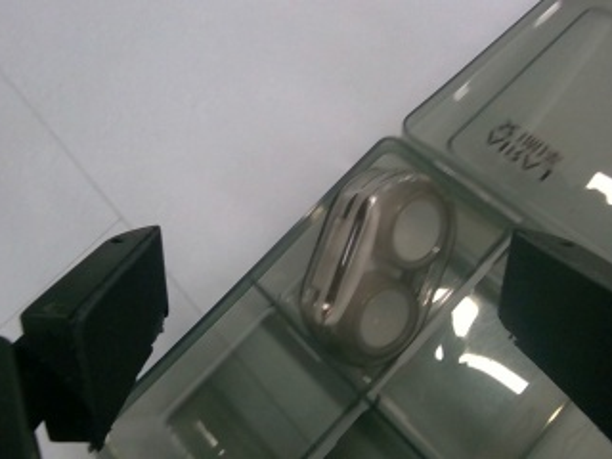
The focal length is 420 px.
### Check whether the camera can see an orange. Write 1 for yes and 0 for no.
0

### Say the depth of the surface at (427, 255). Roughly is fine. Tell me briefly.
The surface at (427, 255) appears at a camera distance of 5 inches.

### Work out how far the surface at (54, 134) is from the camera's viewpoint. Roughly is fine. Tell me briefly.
The estimated depth of the surface at (54, 134) from the camera is 8 inches.

